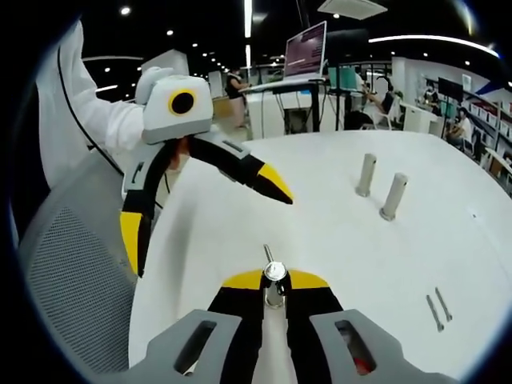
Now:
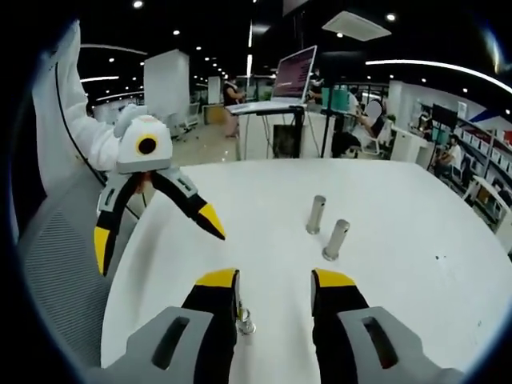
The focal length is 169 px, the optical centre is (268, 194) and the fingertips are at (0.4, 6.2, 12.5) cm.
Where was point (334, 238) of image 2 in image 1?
[392, 195]
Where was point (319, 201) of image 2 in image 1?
[371, 159]
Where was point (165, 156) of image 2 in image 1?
[205, 115]
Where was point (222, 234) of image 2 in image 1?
[289, 197]
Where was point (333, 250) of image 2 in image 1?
[391, 209]
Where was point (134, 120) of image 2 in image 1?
[161, 80]
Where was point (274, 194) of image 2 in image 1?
[313, 162]
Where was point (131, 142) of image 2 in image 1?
[162, 101]
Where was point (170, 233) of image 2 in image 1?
[205, 214]
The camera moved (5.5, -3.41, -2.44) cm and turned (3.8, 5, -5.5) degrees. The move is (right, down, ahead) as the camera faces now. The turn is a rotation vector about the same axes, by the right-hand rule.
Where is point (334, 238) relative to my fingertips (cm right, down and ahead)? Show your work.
Same point in image 1: (392, 195)
Lens distortion: too large to triangulate
Estimated depth ≈ 21.1 cm
Right of the camera ≈ 9.0 cm
Down from the camera ≈ 5.9 cm
Offset = (right, down, depth) - fingertips = (9.0, 5.9, 21.1) - (0.4, 6.2, 12.5) = (8.6, -0.3, 8.6) cm
Between the fingers? no
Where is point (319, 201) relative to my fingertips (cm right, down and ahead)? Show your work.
Same point in image 1: (371, 159)
Lens distortion: too large to triangulate
Estimated depth ≈ 24.6 cm
Right of the camera ≈ 7.7 cm
Down from the camera ≈ 1.0 cm
Offset = (right, down, depth) - fingertips = (7.7, 1.0, 24.6) - (0.4, 6.2, 12.5) = (7.3, -5.2, 12.1) cm
Between the fingers? no
